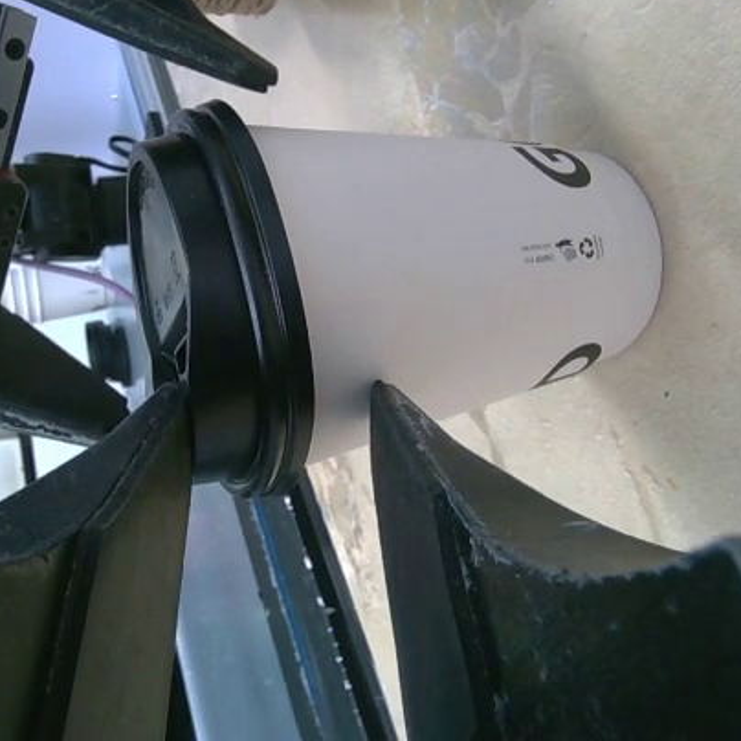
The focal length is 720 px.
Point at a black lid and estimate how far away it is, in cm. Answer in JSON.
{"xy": [224, 320], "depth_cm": 12.8}
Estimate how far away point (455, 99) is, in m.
0.25
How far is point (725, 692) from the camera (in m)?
0.03
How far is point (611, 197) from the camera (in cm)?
17.4
